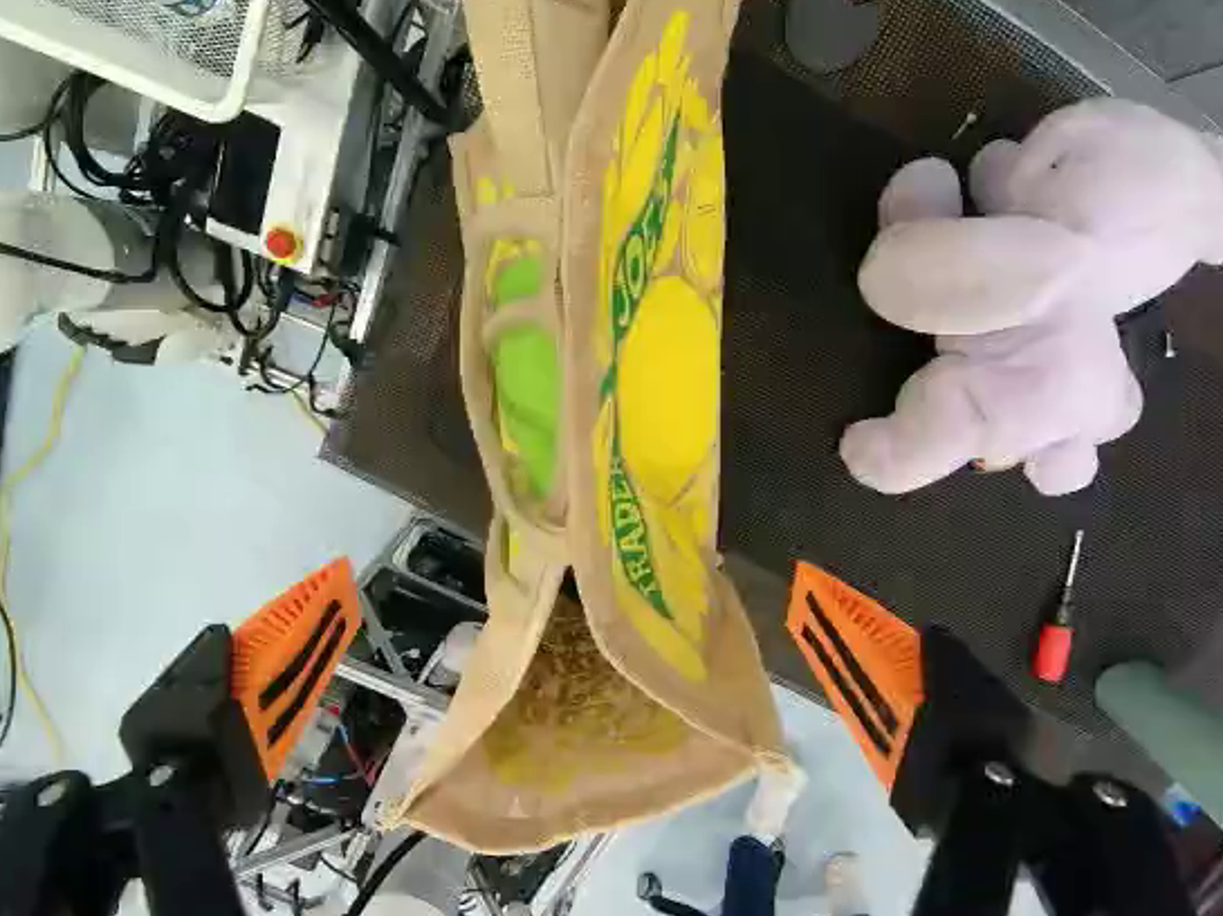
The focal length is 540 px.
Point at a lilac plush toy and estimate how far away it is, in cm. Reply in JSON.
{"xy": [1100, 207], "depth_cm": 28.9}
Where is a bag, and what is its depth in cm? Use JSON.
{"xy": [611, 706], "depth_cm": 35.9}
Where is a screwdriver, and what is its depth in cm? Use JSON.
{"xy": [1055, 638], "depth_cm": 55.4}
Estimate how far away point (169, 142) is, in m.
0.62
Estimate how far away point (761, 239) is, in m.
0.47
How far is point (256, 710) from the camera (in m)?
0.12
